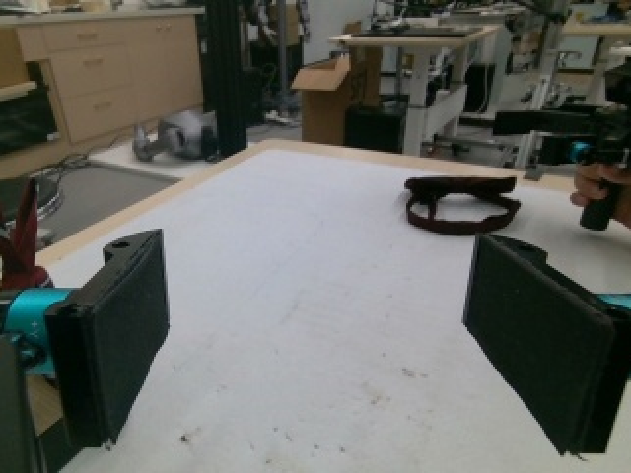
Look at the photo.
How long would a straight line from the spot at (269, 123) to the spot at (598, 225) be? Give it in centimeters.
322.3cm
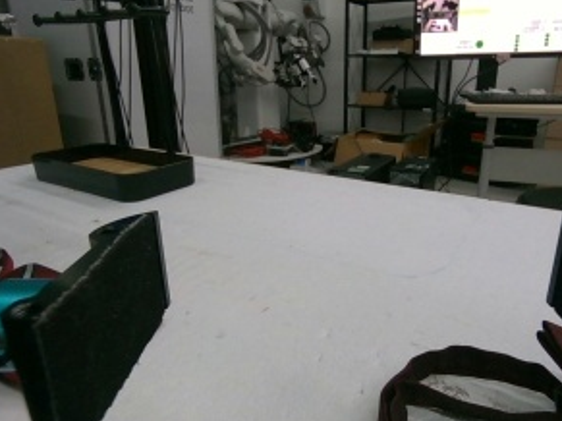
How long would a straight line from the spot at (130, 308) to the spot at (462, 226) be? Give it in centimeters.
32.7cm
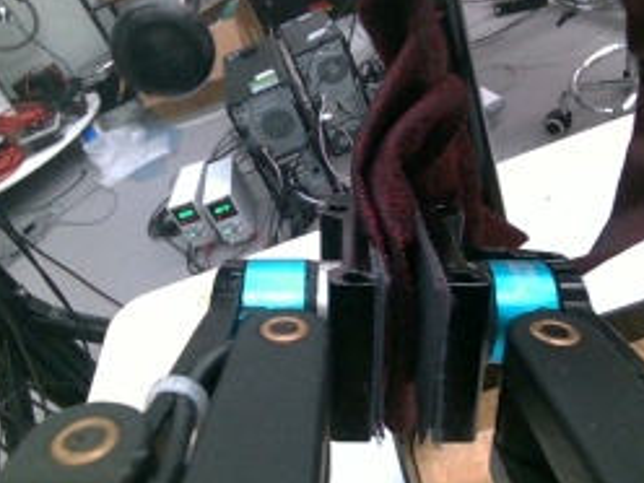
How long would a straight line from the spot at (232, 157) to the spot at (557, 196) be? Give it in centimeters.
135.7cm
